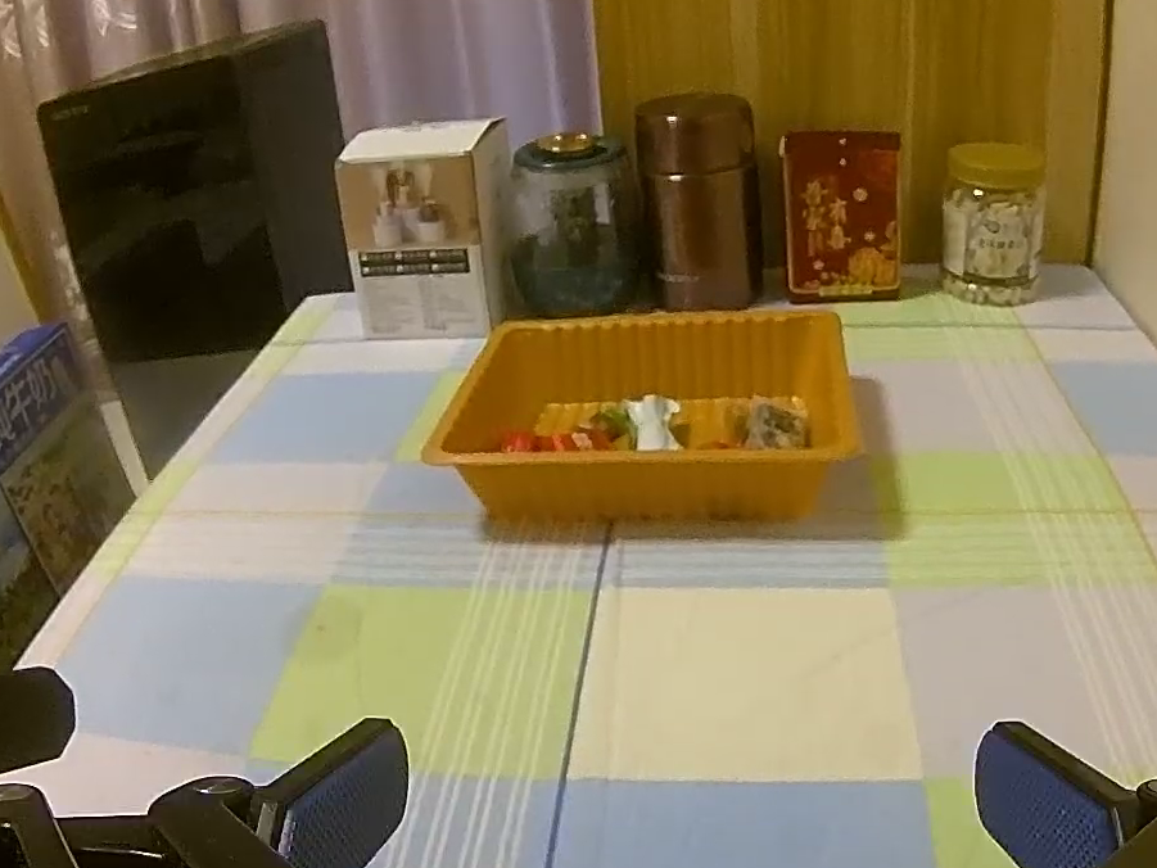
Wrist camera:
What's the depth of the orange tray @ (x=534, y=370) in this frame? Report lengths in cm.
75.7 cm.
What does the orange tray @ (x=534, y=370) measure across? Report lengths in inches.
10.8 in.
